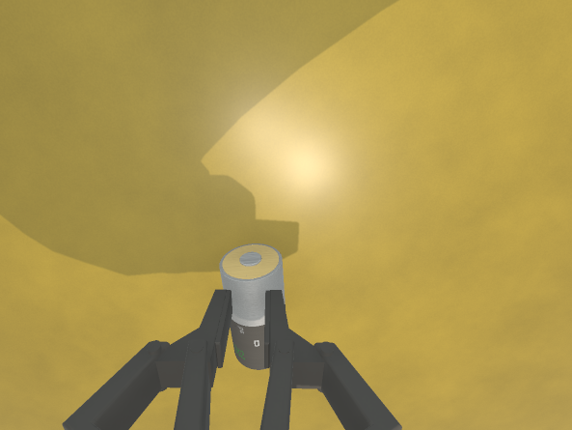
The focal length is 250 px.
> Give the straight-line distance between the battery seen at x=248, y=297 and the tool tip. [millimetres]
3 millimetres
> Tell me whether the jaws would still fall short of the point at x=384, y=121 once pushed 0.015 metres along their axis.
yes
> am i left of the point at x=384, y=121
yes
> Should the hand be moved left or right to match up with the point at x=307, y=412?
right
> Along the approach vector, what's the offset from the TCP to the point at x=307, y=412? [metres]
0.033 metres
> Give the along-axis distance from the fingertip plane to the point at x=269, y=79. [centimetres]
3.3 centimetres
